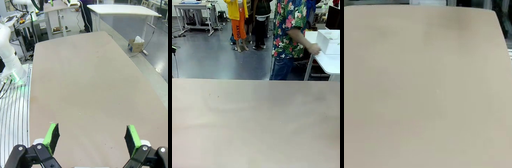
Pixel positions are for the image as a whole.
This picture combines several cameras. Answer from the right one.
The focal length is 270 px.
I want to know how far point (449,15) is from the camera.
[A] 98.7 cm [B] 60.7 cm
A

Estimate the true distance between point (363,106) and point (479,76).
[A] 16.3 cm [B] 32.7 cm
B

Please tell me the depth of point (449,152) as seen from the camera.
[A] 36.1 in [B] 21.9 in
B

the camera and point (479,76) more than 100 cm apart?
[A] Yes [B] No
B

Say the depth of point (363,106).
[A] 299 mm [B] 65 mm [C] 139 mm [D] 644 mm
D

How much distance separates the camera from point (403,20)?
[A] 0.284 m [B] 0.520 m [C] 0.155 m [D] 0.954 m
D

